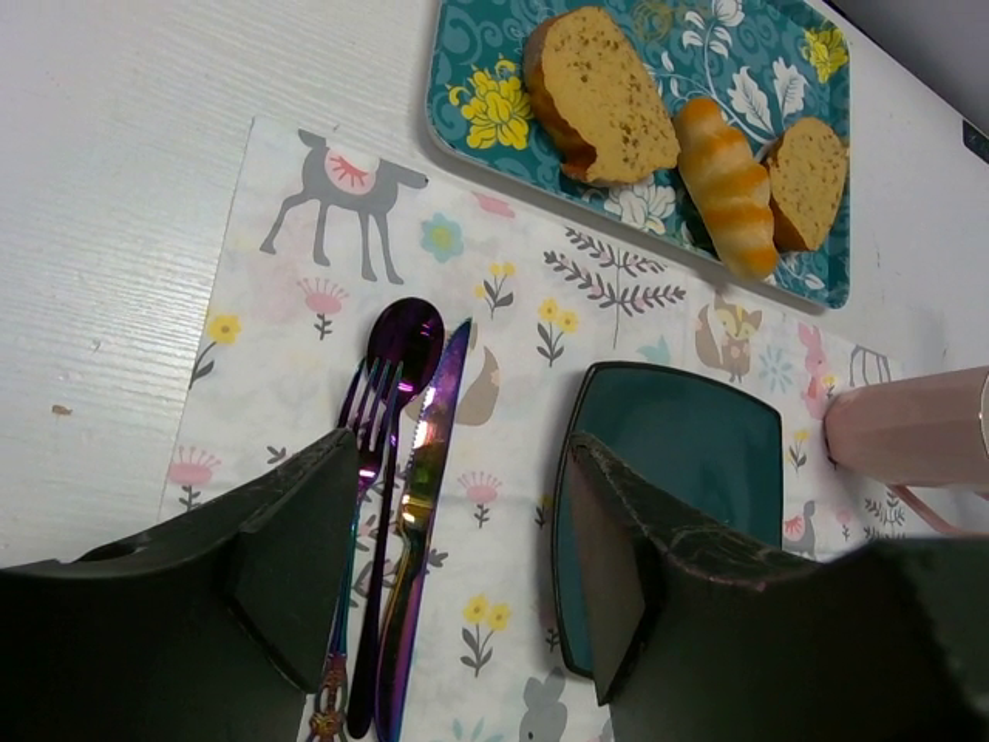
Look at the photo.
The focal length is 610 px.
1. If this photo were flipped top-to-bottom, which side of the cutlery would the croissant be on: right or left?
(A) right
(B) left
(A)
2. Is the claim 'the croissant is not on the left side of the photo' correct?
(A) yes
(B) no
(A)
